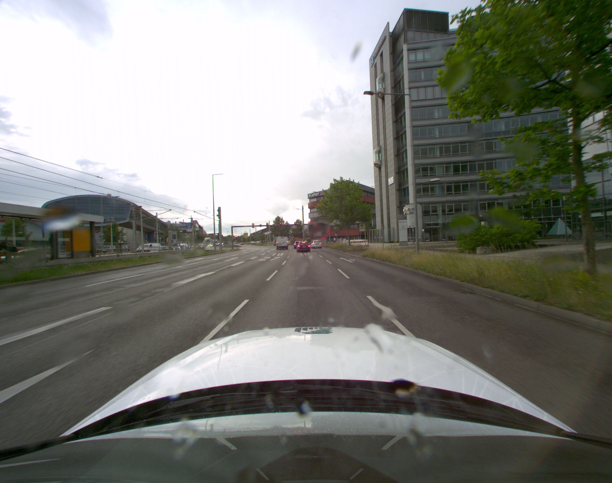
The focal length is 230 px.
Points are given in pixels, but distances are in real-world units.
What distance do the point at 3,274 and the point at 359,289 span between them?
15.2 metres

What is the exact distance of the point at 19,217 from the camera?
10.9 meters

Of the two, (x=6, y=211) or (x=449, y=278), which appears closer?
(x=449, y=278)

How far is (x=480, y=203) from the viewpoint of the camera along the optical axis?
40.0 metres

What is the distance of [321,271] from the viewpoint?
1127cm

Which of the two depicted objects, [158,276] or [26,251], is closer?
[158,276]

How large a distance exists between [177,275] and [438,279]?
1127 centimetres

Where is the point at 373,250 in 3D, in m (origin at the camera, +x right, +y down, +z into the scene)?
(5.51, 0.88, 19.97)

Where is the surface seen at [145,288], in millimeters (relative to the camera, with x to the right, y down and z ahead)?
(-5621, 1634, 7794)

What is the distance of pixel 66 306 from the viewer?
5.75 meters

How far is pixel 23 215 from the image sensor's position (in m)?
11.2

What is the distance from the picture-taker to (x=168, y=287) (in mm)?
7854

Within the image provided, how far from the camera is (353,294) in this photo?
6.41 meters

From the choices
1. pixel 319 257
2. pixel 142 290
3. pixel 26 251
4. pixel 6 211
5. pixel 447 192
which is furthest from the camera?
pixel 447 192

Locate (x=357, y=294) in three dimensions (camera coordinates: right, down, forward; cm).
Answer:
(132, 150, 642)

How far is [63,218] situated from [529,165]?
69.7 feet

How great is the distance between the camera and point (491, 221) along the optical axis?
3922 centimetres

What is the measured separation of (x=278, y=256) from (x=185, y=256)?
29.5 feet

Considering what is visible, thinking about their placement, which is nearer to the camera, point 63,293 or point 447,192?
point 63,293

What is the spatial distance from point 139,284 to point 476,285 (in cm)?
1154

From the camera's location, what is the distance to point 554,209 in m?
38.1

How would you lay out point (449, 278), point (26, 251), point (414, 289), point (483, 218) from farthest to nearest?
point (483, 218) > point (26, 251) > point (449, 278) > point (414, 289)

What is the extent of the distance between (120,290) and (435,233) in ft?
171
